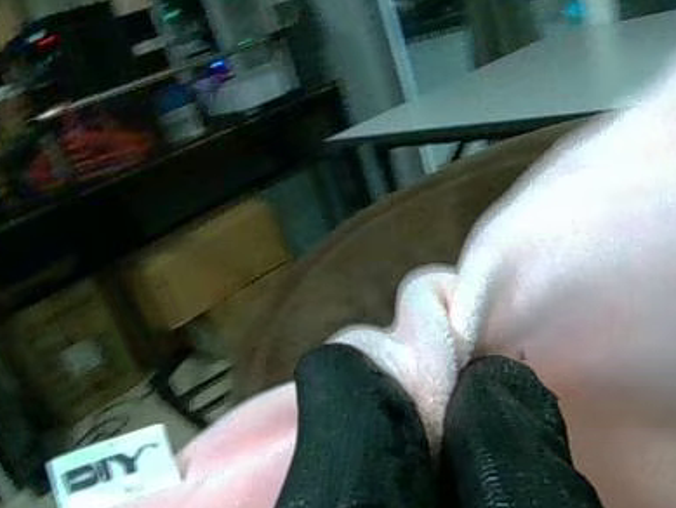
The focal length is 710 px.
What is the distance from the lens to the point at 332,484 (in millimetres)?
64

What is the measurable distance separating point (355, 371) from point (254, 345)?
774 mm

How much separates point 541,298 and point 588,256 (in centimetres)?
1.0

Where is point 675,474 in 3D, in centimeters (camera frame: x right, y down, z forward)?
(5.2, 3.4, 10.4)

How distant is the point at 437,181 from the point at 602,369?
768mm

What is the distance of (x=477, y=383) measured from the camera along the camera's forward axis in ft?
0.265

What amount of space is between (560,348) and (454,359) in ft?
0.064

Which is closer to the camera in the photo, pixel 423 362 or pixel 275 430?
pixel 423 362

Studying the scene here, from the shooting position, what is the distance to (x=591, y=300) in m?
0.099

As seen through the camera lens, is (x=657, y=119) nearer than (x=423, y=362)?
No

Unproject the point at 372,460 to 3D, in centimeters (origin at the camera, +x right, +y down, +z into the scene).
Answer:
(0.3, 2.0, 6.5)

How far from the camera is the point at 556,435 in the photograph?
73 millimetres

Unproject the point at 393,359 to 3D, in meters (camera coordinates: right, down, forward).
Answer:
(0.007, 0.013, 0.088)

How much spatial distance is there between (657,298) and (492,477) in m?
0.051

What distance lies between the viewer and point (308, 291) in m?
0.840

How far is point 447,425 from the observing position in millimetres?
78

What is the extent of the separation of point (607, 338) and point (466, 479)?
43 millimetres

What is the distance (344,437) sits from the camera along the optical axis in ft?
0.226

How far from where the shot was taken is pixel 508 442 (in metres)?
0.069

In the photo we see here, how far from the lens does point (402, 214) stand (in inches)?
33.39
